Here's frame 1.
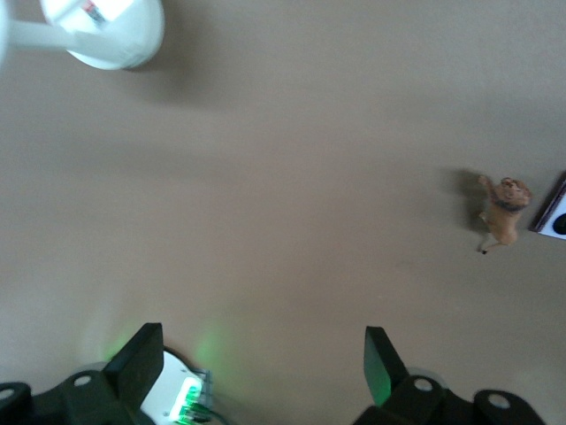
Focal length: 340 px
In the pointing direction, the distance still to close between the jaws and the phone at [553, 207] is 25.6 cm.
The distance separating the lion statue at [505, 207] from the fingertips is 33.2 cm.
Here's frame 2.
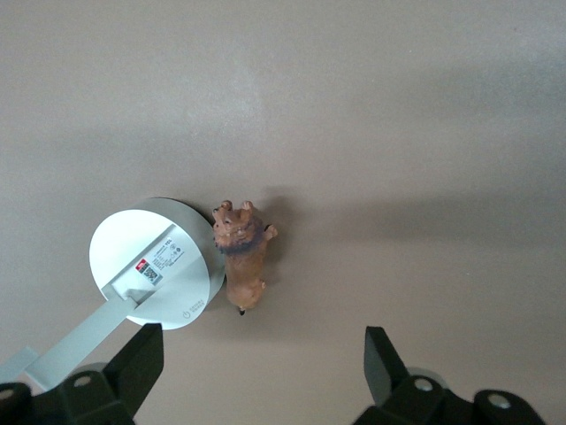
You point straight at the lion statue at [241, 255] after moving 2.0 cm to the left and 2.8 cm up.
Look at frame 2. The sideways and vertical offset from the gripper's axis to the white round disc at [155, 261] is 10.7 cm to the left and 0.9 cm up.
